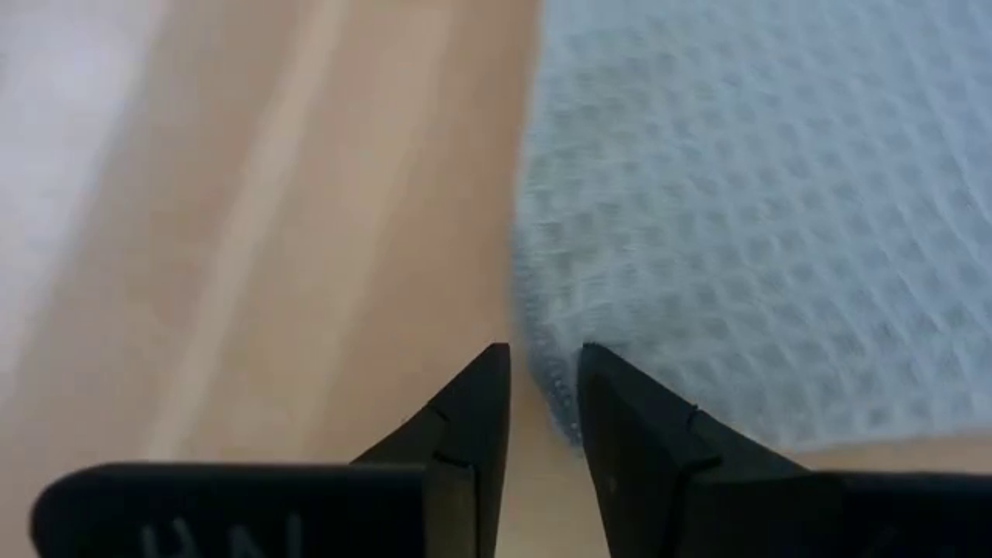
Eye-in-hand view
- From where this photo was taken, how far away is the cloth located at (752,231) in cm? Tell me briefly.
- Around 11.4 centimetres.
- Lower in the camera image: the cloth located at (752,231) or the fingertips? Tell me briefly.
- The fingertips are lower in the camera image.
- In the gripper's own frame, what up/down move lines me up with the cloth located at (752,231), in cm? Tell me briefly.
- You'd move 2.8 centimetres up.
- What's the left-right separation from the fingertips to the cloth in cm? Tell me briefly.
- 4.7 centimetres to the right, more or less.
